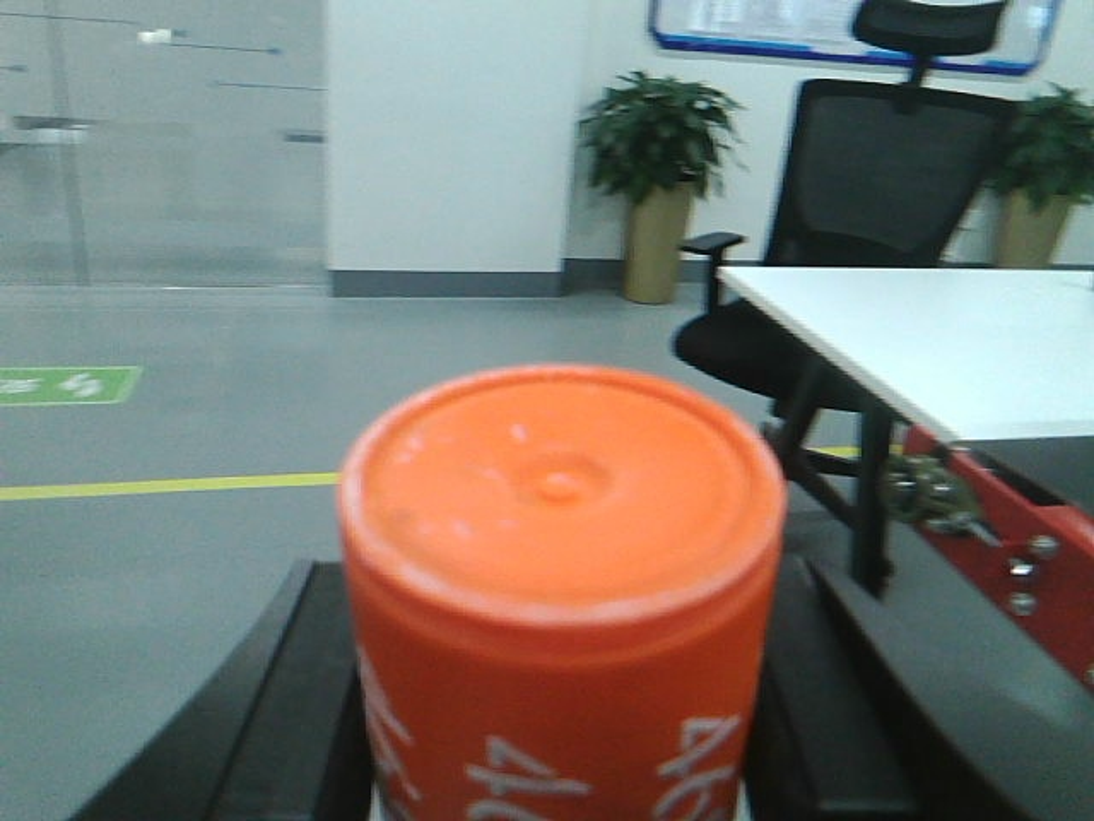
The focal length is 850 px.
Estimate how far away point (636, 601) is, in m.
0.07
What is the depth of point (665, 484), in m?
0.09
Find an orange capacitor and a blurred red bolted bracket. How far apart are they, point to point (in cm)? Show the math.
Orange capacitor: pixel (563, 567), depth: about 7.6 cm
Blurred red bolted bracket: pixel (1009, 532), depth: about 70.9 cm
Offset in the image plane: about 39.9 cm
Depth offset = 70.9 - 7.6 = 63.3 cm
Straight-line distance = sqrt(offset in the image plane^2 + depth offset^2) = sqrt(39.9^2 + 63.3^2) = 74.8 cm
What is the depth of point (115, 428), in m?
2.28
